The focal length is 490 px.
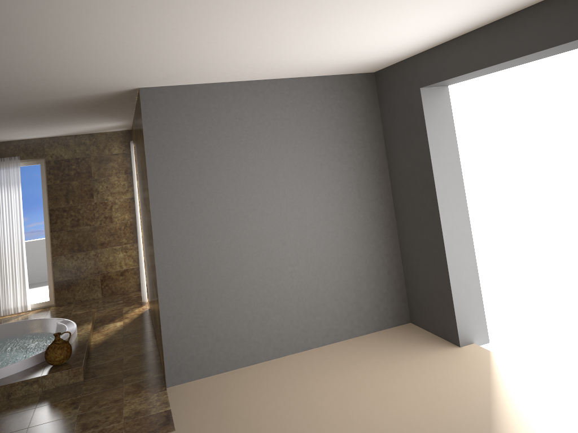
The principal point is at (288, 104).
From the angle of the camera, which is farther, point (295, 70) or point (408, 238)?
point (408, 238)

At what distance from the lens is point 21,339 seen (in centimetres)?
551

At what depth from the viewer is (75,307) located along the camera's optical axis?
275 inches

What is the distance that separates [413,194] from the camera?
4538 mm

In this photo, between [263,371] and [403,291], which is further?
[403,291]

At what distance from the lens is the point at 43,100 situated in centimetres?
428

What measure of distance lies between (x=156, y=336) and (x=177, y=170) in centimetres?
211

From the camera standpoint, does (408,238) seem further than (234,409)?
Yes

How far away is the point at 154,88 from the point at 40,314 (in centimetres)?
458

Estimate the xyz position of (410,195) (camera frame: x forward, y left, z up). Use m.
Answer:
(4.59, -1.14, -0.86)

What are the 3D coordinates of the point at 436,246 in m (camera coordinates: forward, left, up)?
(4.26, -1.29, -1.24)

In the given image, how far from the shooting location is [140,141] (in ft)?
15.8

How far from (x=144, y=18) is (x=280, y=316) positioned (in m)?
3.10

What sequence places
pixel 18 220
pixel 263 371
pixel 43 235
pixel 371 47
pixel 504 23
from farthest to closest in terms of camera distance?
pixel 43 235, pixel 18 220, pixel 263 371, pixel 371 47, pixel 504 23

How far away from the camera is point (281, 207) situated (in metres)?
4.51

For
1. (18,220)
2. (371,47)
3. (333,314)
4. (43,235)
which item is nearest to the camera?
(371,47)

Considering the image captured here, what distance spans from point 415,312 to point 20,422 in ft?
11.2

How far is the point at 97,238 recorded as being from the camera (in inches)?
293

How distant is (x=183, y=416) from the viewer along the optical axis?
3484 mm

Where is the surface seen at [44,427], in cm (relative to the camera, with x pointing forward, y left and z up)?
(357, 179, -237)

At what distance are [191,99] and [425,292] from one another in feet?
9.12

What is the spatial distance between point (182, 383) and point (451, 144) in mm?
3049

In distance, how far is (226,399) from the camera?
3.66 metres
